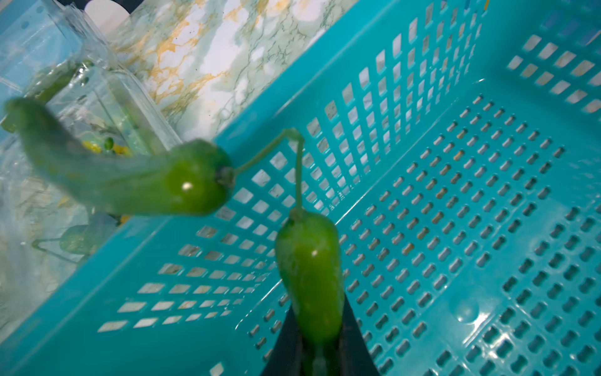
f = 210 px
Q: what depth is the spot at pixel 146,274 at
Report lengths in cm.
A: Approximately 9.4 centimeters.
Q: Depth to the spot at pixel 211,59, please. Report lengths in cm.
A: Estimated at 24.9 centimeters.
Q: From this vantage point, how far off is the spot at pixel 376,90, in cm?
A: Around 11.5 centimeters.
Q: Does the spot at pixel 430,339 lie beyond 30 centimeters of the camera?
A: No
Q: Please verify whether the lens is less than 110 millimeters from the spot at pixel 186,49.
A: No
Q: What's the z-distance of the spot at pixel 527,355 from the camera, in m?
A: Estimated at 0.126 meters.
